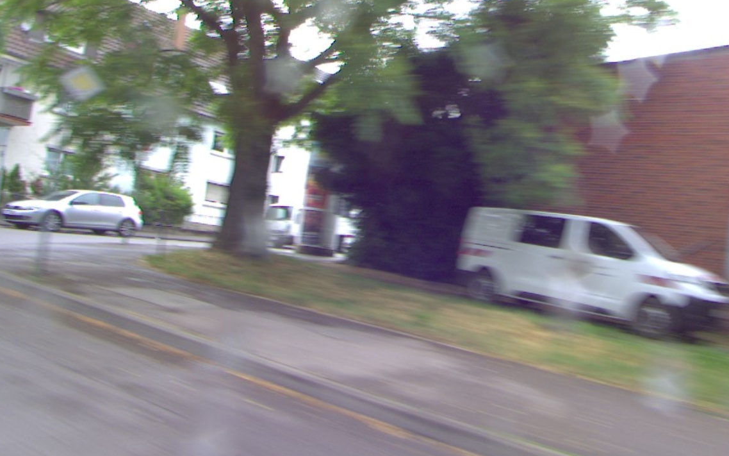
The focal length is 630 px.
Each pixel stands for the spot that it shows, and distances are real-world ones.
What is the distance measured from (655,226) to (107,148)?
11317 millimetres

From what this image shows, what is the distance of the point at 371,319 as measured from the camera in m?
9.71

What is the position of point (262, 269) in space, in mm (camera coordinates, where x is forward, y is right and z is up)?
(13212, -2007, -797)

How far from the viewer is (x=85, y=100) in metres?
10.2

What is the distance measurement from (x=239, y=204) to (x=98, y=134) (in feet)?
9.51

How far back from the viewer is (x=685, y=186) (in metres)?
13.0

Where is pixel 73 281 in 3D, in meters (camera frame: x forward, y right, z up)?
(10.09, -4.22, -0.77)

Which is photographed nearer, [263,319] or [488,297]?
[263,319]

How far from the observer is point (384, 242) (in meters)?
18.4

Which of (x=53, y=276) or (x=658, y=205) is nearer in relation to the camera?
(x=53, y=276)

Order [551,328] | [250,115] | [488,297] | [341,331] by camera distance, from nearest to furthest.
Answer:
[341,331]
[551,328]
[488,297]
[250,115]

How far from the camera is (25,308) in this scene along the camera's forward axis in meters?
8.48

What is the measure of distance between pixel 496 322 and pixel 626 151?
6.42 metres

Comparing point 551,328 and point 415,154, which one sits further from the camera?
point 415,154

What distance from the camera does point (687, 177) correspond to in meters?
13.0

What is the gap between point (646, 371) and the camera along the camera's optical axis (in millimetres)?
7359

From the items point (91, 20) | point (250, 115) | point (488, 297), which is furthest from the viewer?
point (91, 20)

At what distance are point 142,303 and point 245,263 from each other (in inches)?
174

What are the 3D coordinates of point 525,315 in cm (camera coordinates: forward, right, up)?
(1078, 282, -148)

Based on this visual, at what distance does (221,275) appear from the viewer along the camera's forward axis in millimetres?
12707

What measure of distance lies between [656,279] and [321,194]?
14.1 metres

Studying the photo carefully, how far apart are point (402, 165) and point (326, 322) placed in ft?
25.0

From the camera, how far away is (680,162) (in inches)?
517
